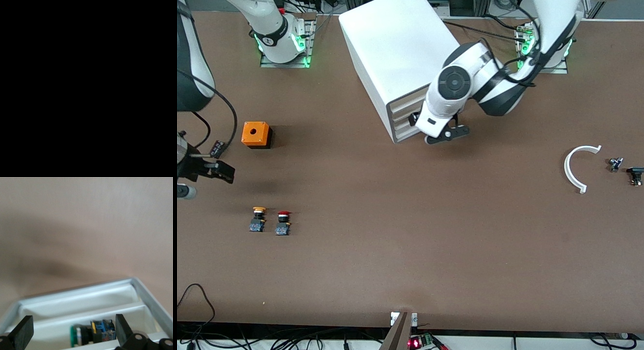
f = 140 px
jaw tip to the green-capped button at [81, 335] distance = 8.0 centimeters
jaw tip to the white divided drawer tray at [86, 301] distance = 14.4 centimeters
